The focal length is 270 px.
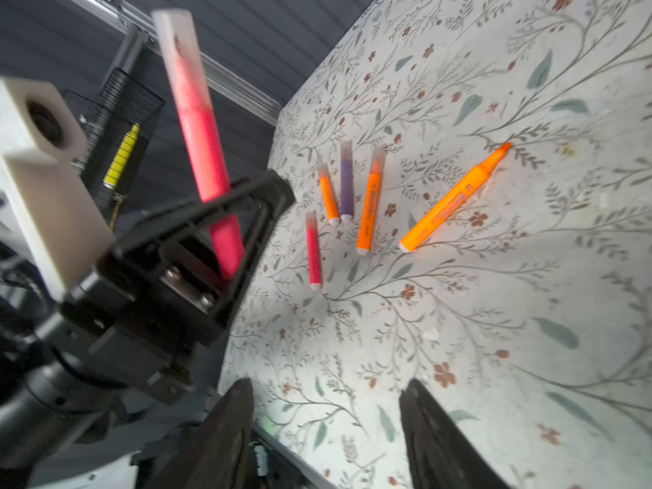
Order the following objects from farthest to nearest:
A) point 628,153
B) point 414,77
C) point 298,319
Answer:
1. point 298,319
2. point 414,77
3. point 628,153

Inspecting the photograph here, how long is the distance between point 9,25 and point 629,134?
3.091 feet

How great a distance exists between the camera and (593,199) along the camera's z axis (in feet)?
0.570

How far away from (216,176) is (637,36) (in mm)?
281

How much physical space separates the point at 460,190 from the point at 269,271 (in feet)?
1.318

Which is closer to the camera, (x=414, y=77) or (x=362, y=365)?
(x=362, y=365)

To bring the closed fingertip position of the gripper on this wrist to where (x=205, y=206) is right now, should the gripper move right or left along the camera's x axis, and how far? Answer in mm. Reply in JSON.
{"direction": "left", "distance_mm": 57}

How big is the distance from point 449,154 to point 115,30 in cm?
81.0

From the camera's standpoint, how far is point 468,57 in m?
0.286

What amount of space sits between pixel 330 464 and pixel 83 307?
0.279 metres

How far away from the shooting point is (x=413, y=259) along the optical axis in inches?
10.81

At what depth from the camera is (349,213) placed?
0.371 meters

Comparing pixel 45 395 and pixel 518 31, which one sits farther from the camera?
pixel 518 31

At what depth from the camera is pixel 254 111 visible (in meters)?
0.814

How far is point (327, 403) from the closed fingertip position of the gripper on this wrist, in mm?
253

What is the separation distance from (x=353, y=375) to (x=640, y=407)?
0.213 meters

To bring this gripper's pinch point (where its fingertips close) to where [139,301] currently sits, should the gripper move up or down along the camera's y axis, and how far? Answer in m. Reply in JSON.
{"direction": "up", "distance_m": 0.024}

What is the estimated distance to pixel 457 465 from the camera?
0.060 m

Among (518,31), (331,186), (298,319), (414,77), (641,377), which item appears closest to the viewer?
(641,377)

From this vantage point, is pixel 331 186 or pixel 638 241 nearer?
pixel 638 241

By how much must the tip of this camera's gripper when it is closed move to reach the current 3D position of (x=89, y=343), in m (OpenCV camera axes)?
(-0.093, -0.012, 0.014)

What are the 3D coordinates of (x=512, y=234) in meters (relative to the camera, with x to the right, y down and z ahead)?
(0.142, -0.008, 0.207)

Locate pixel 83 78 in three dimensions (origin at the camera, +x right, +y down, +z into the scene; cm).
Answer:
(-51.8, -33.3, 58.3)

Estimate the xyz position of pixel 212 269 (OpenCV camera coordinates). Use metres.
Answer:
(-0.065, 0.013, 0.160)

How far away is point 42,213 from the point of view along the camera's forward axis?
0.388 ft

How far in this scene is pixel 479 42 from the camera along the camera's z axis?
28.0 centimetres

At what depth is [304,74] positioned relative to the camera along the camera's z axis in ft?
2.418
